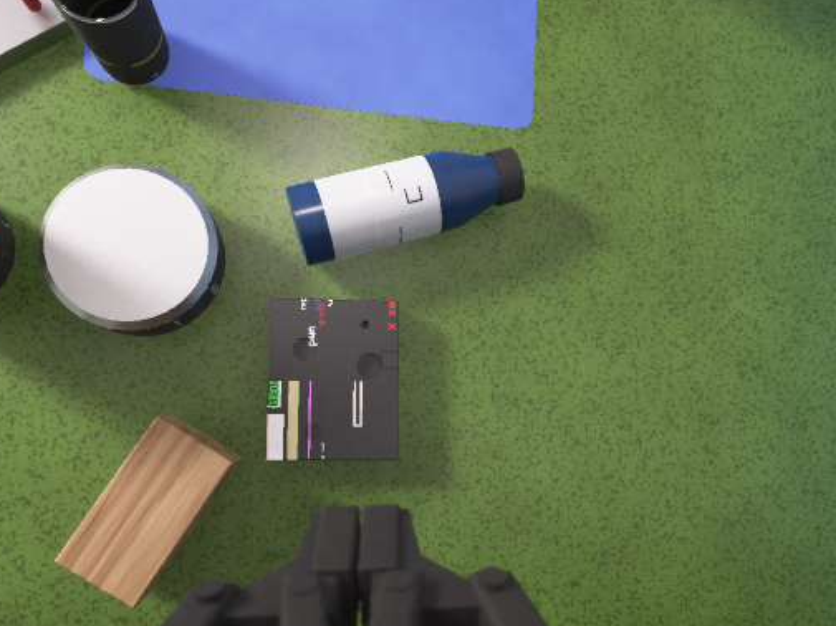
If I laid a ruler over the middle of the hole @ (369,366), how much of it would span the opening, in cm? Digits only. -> 1.4
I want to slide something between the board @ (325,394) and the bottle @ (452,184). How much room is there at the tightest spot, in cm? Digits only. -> 1.8
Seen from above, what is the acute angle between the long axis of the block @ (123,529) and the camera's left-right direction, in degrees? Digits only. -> 57
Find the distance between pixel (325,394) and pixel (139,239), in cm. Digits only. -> 12.1
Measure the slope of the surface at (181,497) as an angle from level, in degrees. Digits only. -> 0
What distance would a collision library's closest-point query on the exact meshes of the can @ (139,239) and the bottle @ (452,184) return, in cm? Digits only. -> 4.0
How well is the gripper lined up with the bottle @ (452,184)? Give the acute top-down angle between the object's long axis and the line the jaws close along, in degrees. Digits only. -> 15
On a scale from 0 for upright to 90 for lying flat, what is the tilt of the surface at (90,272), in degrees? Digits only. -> 90
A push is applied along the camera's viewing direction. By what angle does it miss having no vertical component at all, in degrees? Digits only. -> 78
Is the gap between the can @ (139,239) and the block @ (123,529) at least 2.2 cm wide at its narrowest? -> yes
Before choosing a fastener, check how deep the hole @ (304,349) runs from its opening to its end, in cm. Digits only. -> 0.4
